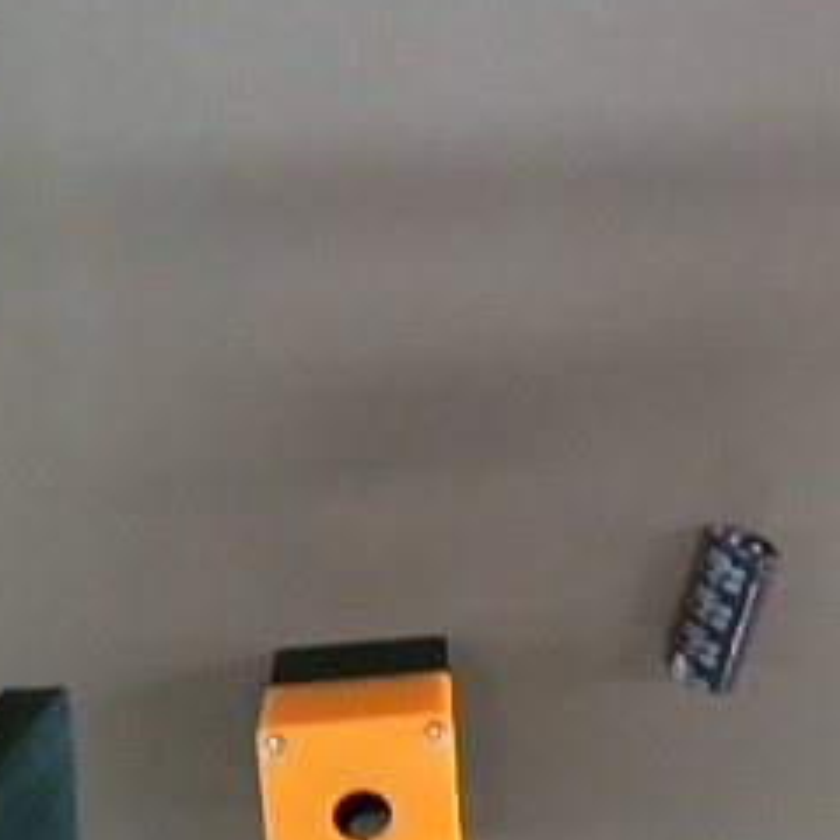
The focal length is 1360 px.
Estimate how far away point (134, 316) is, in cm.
51.8
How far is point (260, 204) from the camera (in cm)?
51.6
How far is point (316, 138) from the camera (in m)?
0.514
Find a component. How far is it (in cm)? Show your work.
Location: (722, 607)
Edges: (691, 689), (745, 529)
Size in the image = √((745 - 691)² + (689 - 529)²) = 169 px
True size ≈ 6.8 cm
Depth = focal length × true size / size in the image = 1360 × 6.8 / 169 = 54.7 cm
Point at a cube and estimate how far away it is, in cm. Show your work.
Location: (362, 785)
Edges: (260, 787), (459, 773)
Size in the image = √((459 - 260)² + (787 - 773)²) = 199 px
True size ≈ 7.3 cm
Depth = focal length × true size / size in the image = 1360 × 7.3 / 199 = 49.9 cm
